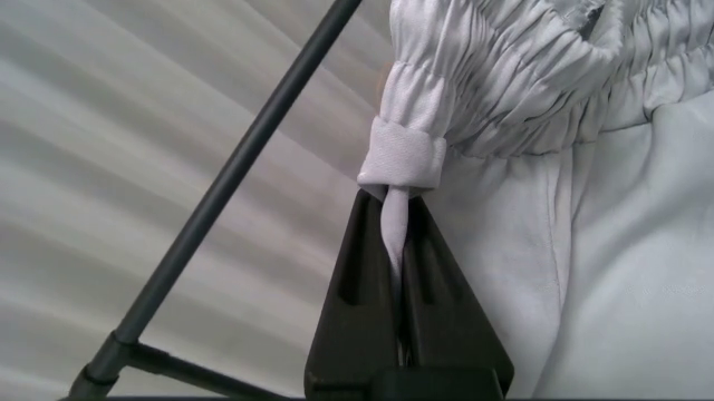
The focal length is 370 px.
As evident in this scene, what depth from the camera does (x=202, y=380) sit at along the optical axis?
16.08 inches

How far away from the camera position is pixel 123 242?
0.889 metres

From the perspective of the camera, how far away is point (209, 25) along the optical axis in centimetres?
88.1

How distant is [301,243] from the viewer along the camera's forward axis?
3.472ft

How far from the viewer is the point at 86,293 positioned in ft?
2.840

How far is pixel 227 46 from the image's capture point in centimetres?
90.3

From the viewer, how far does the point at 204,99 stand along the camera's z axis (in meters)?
0.907

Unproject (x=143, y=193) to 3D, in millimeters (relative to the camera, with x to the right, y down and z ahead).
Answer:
(-519, -26, 889)

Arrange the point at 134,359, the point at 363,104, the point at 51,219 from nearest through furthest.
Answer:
the point at 134,359 < the point at 51,219 < the point at 363,104

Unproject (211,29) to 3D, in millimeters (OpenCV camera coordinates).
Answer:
(-349, -431, 883)

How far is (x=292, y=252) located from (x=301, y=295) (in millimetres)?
141

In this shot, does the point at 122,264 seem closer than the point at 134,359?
No

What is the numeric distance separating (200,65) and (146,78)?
0.127 metres

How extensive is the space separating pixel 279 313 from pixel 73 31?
2.830 feet

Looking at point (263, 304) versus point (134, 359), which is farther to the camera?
point (263, 304)

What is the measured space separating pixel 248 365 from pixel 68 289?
49.9 centimetres

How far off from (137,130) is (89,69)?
0.161 metres

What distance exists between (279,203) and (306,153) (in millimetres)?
160

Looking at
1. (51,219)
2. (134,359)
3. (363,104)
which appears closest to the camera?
(134,359)

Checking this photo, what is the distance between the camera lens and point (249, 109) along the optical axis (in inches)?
37.20

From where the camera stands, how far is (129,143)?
864mm

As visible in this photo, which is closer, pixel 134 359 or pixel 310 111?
pixel 134 359

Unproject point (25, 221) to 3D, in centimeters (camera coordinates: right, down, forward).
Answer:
(-74.0, 3.9, 80.7)
